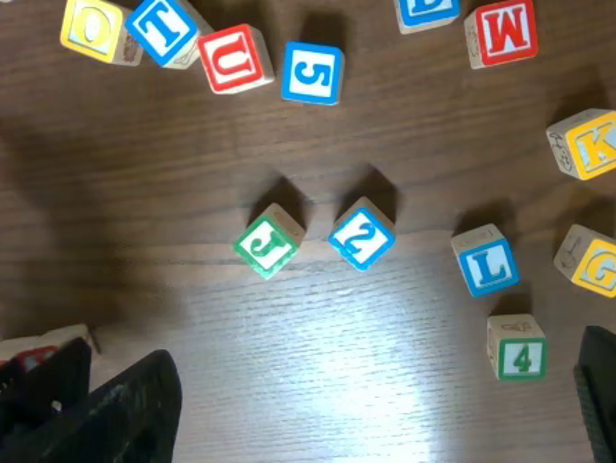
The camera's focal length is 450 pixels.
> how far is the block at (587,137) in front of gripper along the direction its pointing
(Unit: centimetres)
17.0 cm ahead.
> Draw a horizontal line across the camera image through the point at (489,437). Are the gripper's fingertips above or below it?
The gripper's fingertips appear above the point at (489,437) in the camera image.
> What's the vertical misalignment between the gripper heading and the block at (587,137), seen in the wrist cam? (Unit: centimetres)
Should be 0.6 cm up.
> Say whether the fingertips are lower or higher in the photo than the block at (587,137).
The fingertips are lower in the photo.
